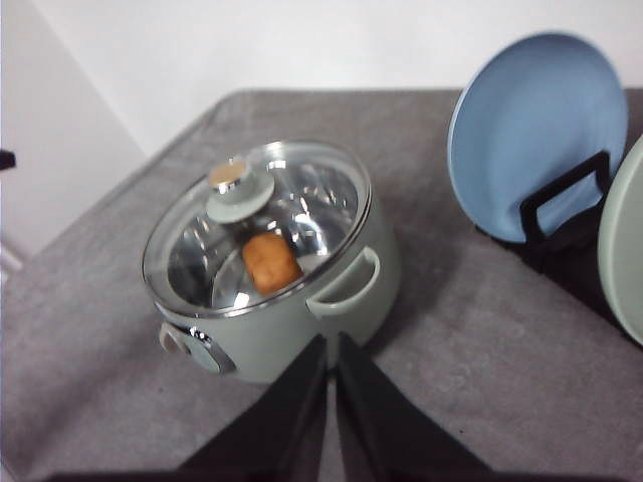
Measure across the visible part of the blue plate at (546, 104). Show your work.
Real size ≈ 19.4 cm
Edge pixels: (454, 190), (613, 71)
Size in the image = sqrt((613 - 454)^2 + (190 - 71)^2) = 199 px
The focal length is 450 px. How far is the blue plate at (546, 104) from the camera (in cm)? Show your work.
Distance from the camera = focal length * real size / size in the image = 450 * 19.4 / 199 = 43.9 cm
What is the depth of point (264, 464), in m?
0.063
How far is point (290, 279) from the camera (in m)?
0.455
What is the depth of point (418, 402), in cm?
40.6
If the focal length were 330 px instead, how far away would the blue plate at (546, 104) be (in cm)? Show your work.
Distance from the camera = focal length * real size / size in the image = 330 * 19.4 / 199 = 32.2 cm
